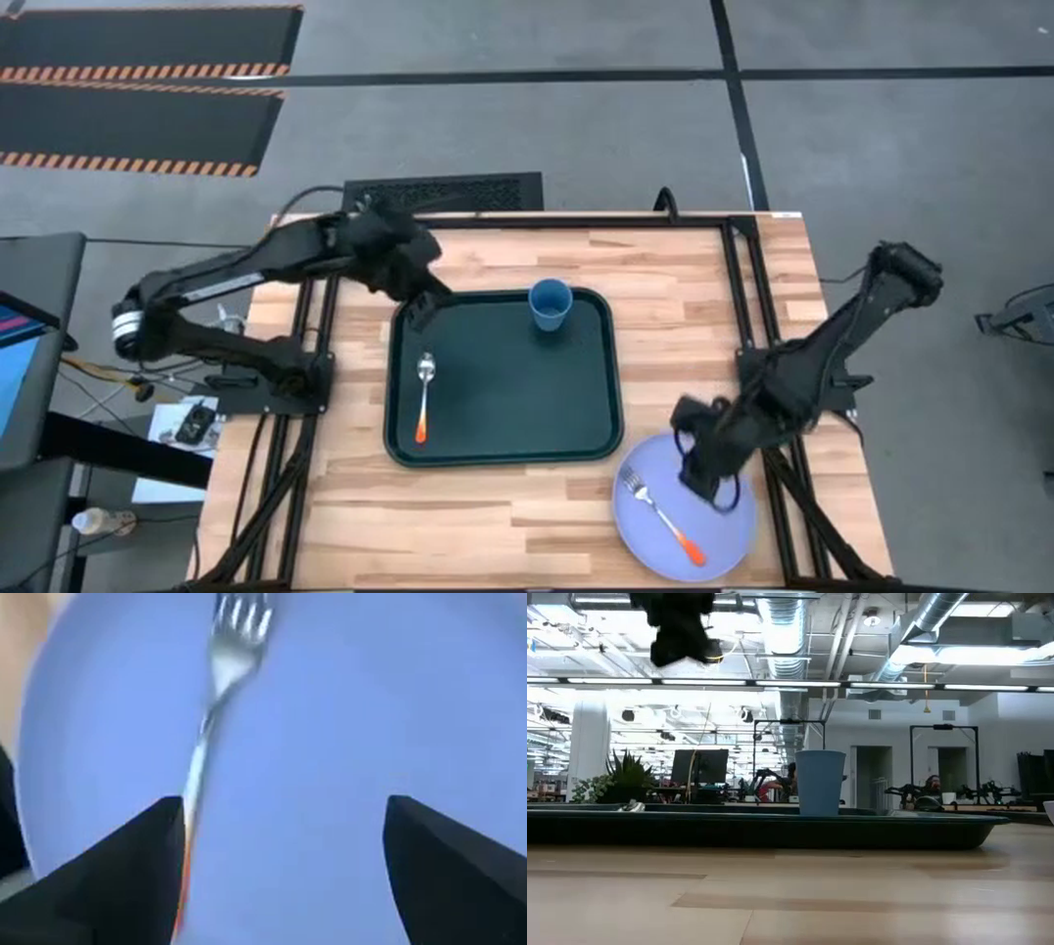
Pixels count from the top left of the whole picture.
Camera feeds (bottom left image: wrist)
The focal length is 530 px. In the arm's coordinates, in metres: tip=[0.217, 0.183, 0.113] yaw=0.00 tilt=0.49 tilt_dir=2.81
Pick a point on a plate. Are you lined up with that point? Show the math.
Plate: at (408, 678)
Spot straight below the gripper: (397, 722)
Offset right in the picture ≈ 0.004 m
Offset up in the picture ≈ 0.018 m
Picture right, in the arm's axes = (cos(yaw), sin(yaw)) = (cos(0.00), sin(0.00)) = (1.000, 0.000)
Picture up, in the arm's axes = (-sin(yaw), cos(yaw)) = (0.000, 1.000)
Move = offset right × picture right + offset up × picture up = 0.004 × (1.000, 0.000) + 0.018 × (0.000, 1.000) = (0.004, 0.018) m
New position = tip + move = (0.217, 0.183) + (0.004, 0.018) = (0.221, 0.201) m
Length of the move = √(0.004² + 0.018²) = 0.018 m
Lined up (within 0.02 m)? 0.018 < 0.02, so yes
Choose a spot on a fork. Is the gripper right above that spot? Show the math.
Fork: at (233, 627)
Spot straight below the gripper: (397, 722)
Offset right in the picture ≈ -0.072 m
Offset up in the picture ≈ 0.037 m
Picture right, in the arm's axes = (cos(yaw), sin(yaw)) = (cos(0.00), sin(0.00)) = (1.000, 0.000)
Picture up, in the arm's axes = (-sin(yaw), cos(yaw)) = (0.000, 1.000)
Move = offset right × picture right + offset up × picture up = -0.072 × (1.000, 0.000) + 0.037 × (0.000, 1.000) = (-0.072, 0.037) m
New position = tip + move = (0.217, 0.183) + (-0.072, 0.037) = (0.145, 0.220) m
Length of the move = √((-0.072)² + 0.037²) = 0.081 m
Lined up (within 0.02 m)? 0.081 ≥ 0.02, so no
